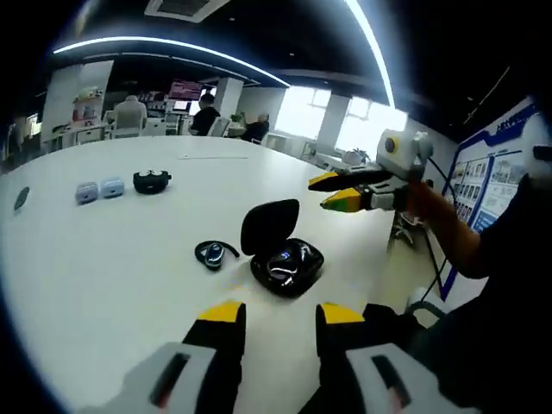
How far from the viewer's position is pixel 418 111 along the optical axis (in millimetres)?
2878

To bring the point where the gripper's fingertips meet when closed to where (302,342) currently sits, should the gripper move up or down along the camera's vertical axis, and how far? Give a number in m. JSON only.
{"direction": "down", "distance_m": 0.052}

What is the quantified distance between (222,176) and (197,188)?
0.11 m

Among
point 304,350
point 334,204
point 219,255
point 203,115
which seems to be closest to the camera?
point 304,350

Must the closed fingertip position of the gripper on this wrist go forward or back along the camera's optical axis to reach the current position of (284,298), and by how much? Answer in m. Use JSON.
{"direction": "forward", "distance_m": 0.038}

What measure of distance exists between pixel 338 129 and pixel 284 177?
467.3 centimetres

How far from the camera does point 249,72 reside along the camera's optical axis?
4234 mm

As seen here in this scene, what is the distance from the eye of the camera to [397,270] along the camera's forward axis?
166.5cm

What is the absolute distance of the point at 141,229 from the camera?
17.9 cm

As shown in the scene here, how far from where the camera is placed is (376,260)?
270mm

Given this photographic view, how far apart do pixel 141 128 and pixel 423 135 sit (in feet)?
9.29

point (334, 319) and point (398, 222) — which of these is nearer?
point (334, 319)

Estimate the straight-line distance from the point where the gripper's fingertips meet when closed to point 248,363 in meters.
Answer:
0.06

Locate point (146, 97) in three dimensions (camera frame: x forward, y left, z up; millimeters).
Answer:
(3809, 4458, 3995)

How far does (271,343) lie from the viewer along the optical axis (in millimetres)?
117

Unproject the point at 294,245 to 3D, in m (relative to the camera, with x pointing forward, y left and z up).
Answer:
(0.218, -0.018, -0.033)

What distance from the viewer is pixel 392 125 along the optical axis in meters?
3.48

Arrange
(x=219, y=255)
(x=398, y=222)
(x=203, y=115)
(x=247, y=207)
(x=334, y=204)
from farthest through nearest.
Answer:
(x=398, y=222) → (x=203, y=115) → (x=247, y=207) → (x=334, y=204) → (x=219, y=255)

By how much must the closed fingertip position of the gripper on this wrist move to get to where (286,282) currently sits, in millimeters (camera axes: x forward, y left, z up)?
(39, -9, -10)

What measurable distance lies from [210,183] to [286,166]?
43.4cm

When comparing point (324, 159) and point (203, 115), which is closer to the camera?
point (203, 115)

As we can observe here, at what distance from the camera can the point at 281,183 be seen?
0.49 metres

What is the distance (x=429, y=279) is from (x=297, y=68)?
508.5cm

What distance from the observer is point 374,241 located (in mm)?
332

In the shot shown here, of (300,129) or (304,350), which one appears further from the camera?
(300,129)

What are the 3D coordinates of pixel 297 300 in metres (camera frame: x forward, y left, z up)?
(0.165, -0.018, -0.081)

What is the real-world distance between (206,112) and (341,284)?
2395 millimetres
